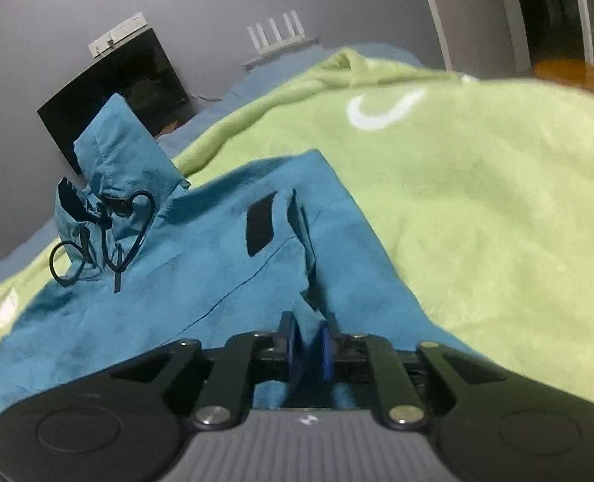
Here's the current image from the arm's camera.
How far away does pixel column 459, row 5 sit from the point where this was shot?
a) 2.52m
b) 1.45m
b
How far do you reckon pixel column 459, row 5 is from pixel column 561, row 102?
a) 1.04m
b) 1.96m
b
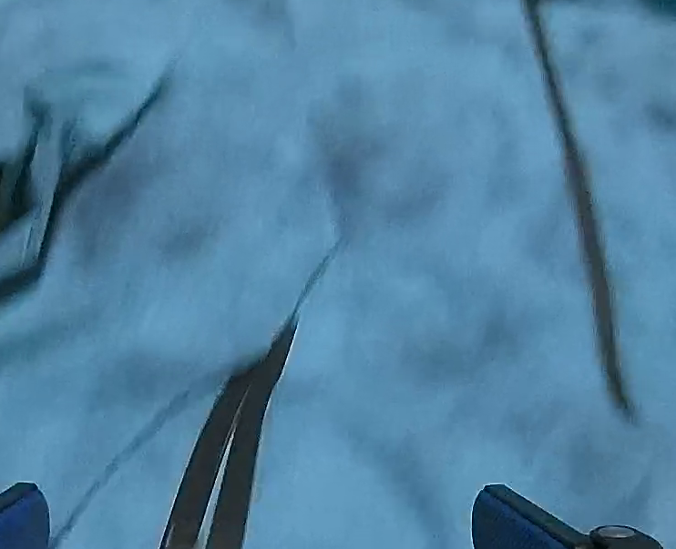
How far away does pixel column 74, row 201 sit from the point where this was shot?
a) 1.36m
b) 0.14m
c) 0.64m
d) 0.30m
d
How far do you reckon pixel column 433, row 238 is from pixel column 528, row 77?
a) 0.63m
b) 0.17m
c) 0.09m
d) 0.33m
b
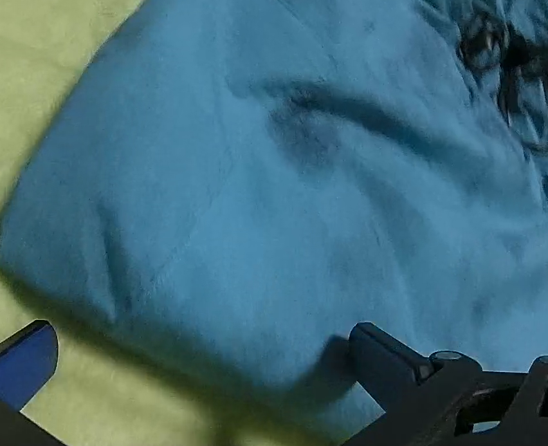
How far away does pixel column 80, row 441 sit from the point where this was shot?
a) 0.18m
b) 0.28m
c) 0.43m
d) 0.12m
d
How far do you reckon pixel column 529, row 139 is from pixel column 95, row 275?
a) 0.05m
b) 0.45m
c) 0.21m
d) 0.10m
b
